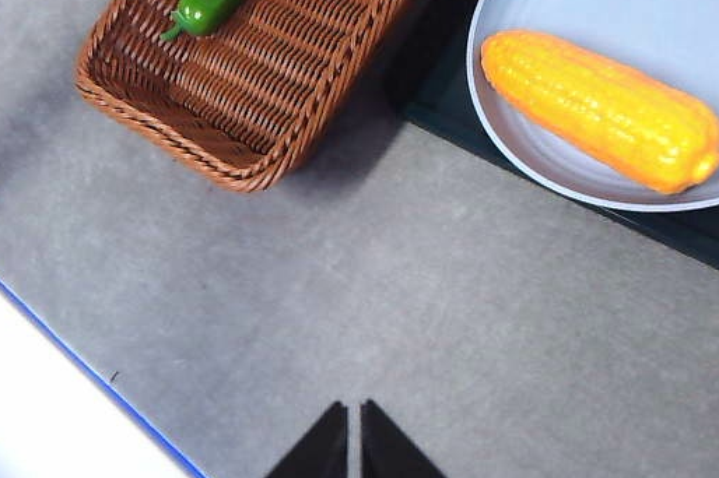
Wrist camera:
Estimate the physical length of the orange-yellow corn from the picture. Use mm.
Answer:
133
